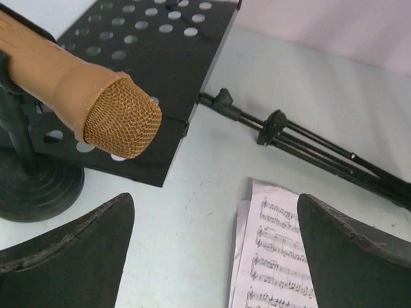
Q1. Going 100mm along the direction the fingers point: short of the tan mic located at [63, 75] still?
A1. no

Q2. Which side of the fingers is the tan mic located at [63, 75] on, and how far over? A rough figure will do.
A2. left by 9cm

